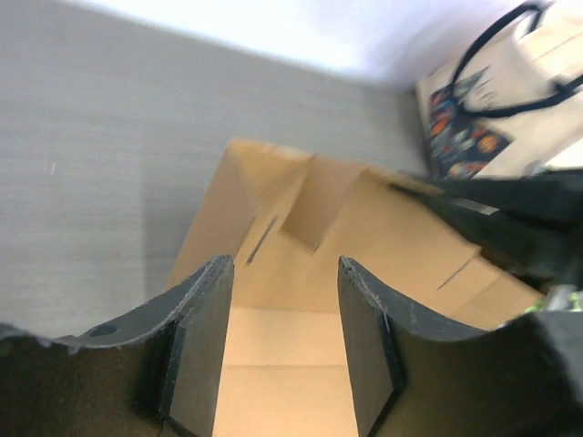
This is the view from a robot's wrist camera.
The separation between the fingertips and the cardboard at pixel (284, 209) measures 110 mm.
